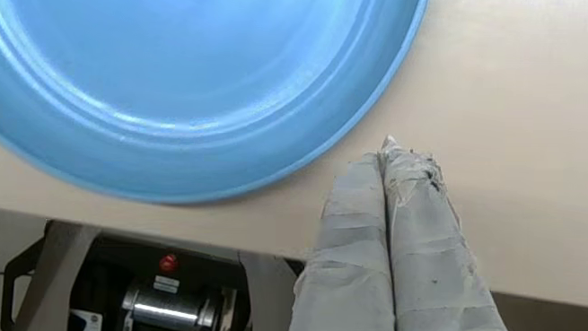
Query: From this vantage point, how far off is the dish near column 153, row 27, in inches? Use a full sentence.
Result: The dish near column 153, row 27 has a depth from the camera of 9.5in.
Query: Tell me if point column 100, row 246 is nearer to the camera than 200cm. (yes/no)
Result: Yes.
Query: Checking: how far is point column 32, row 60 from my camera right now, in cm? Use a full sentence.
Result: From where the picture was taken, point column 32, row 60 is about 24.6cm away.
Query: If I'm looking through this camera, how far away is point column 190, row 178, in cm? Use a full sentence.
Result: Point column 190, row 178 sits 23.2cm from the camera.
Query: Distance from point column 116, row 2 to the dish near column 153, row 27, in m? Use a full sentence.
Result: Point column 116, row 2 lies at a distance from the dish near column 153, row 27 of about 0.018m.
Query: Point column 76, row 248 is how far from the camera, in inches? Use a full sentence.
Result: The camera sees point column 76, row 248 at a depth of 39.6in.
